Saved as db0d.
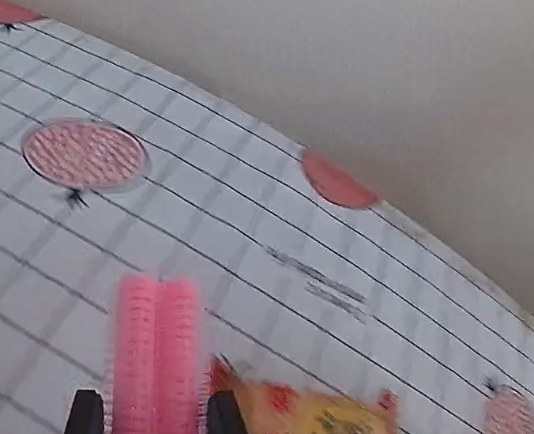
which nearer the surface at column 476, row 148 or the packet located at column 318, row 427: packet located at column 318, row 427
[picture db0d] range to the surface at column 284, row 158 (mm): 338
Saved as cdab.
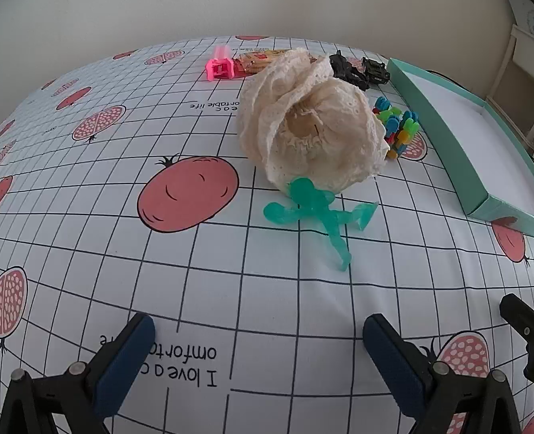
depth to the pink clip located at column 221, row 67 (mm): 258
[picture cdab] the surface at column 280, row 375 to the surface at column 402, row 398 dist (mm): 56
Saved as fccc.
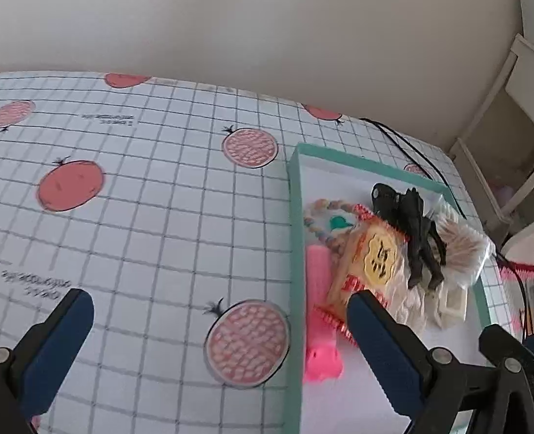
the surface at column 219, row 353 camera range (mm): 199
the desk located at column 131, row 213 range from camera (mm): 244
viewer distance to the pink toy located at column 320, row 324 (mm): 197
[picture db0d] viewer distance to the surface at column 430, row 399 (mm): 261
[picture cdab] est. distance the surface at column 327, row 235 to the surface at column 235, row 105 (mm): 160
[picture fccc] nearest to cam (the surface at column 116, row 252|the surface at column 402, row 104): surface at column 116, row 252
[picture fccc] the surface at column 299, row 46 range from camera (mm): 429
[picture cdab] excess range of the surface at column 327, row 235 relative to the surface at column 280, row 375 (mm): 44
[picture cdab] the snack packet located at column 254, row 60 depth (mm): 259
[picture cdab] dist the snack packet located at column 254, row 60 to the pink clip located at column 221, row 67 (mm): 41
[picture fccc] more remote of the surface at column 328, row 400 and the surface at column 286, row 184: surface at column 286, row 184
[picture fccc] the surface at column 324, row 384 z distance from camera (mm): 202
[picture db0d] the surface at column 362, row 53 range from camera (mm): 382
